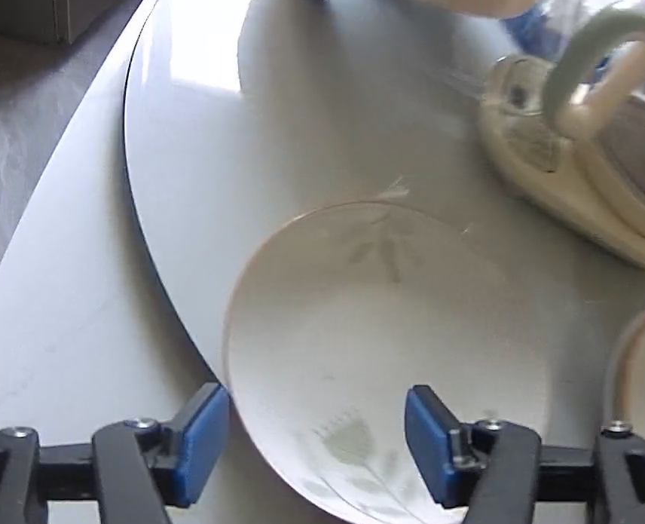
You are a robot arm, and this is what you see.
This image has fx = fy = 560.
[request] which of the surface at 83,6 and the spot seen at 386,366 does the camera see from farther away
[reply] the surface at 83,6
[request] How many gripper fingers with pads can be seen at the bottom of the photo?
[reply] Two
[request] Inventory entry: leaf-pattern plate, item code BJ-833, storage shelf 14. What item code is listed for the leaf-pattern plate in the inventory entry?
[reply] BJ-833
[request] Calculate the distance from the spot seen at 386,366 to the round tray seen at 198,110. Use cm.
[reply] 21.5 cm
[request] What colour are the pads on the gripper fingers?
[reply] The pads on the gripper fingers are blue.
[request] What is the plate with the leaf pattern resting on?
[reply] A round, glossy white surface
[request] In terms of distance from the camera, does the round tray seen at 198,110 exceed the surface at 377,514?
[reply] yes
